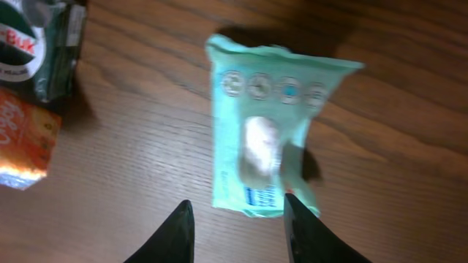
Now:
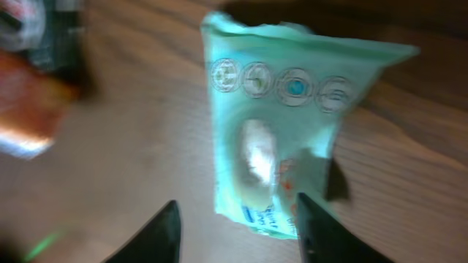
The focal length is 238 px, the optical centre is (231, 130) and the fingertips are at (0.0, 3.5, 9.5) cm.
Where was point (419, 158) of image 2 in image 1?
[361, 157]
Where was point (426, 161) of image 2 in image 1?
[365, 158]
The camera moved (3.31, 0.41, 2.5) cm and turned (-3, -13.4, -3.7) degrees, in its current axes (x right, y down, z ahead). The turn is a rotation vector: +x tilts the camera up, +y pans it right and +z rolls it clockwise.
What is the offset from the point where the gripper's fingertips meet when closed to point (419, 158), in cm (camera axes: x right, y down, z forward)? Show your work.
Same point in image 1: (361, 157)
Lens distortion: small
With the camera's turn undone = (361, 157) rotated by (3, 13.4, 3.7) degrees = (442, 160)
Shift in x = 442 - 419 = 23 px
Pixels from centre = 442 - 231 = 211 px
Depth = (focal length * move right - pixels from centre * move ahead) / shift = (238 * 3.31 - 211 * 2.5) / 23 = (787.78 - 527.5) / 23 = 260.28 / 23 = 11.3 cm
Right of the camera = (x - centre x) * depth / focal length = (419 - 231) * 11.3 / 238 = 8.9 cm
Down from the camera = (y - centre y) * depth / focal length = (158 - 130) * 11.3 / 238 = 1.3 cm
From the fingertips = (right, down, depth) - fingertips = (8.9, 1.3, 11.3) - (0.0, 3.5, 9.5) = (8.9, -2.2, 1.8) cm
Between the fingers? no
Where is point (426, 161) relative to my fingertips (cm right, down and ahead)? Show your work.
Same point in image 1: (365, 158)
Lens distortion: small
With the camera's turn undone = (365, 158) rotated by (3, 13.4, 3.7) degrees = (448, 161)
Shift in x = 448 - 426 = 22 px
Pixels from centre = 448 - 231 = 217 px
Depth = (focal length * move right - pixels from centre * move ahead) / shift = (238 * 3.31 - 217 * 2.5) / 22 = (787.78 - 542.5) / 22 = 245.28 / 22 = 11.1 cm
Right of the camera = (x - centre x) * depth / focal length = (426 - 231) * 11.1 / 238 = 9.1 cm
Down from the camera = (y - centre y) * depth / focal length = (161 - 130) * 11.1 / 238 = 1.4 cm
From the fingertips = (right, down, depth) - fingertips = (9.1, 1.4, 11.1) - (0.0, 3.5, 9.5) = (9.1, -2.1, 1.6) cm
Between the fingers? no
